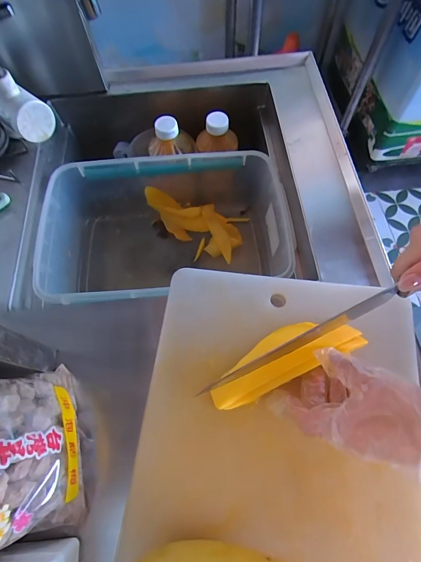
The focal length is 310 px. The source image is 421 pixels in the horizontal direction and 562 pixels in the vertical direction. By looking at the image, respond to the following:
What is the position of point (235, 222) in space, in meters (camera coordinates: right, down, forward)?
(0.049, -0.116, 0.608)

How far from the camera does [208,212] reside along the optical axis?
612mm

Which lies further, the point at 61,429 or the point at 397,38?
the point at 397,38

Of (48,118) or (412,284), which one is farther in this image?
(48,118)

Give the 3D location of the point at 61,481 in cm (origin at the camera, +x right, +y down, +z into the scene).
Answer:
(-13.1, 17.6, 27.0)

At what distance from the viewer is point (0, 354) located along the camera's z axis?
0.886ft

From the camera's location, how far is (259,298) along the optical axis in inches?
14.89

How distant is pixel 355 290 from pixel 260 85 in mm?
434

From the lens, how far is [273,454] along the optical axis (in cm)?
30.9

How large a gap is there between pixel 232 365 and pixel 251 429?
0.219 ft

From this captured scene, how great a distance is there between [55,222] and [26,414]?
33.5 centimetres

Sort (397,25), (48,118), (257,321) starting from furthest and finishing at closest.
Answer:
1. (397,25)
2. (48,118)
3. (257,321)

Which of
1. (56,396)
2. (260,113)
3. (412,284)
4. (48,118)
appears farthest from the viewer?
(260,113)

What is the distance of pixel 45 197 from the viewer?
482 millimetres

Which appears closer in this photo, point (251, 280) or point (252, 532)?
point (252, 532)

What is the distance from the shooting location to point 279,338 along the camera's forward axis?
0.34m

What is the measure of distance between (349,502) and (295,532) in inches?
2.31

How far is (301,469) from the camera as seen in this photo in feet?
0.99

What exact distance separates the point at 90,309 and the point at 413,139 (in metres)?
1.45

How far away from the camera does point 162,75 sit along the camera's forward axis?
59.3 cm

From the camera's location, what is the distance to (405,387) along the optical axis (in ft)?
0.82

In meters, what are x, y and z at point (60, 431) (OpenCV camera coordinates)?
(-0.138, 0.138, 0.283)

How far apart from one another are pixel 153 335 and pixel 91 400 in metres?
0.10
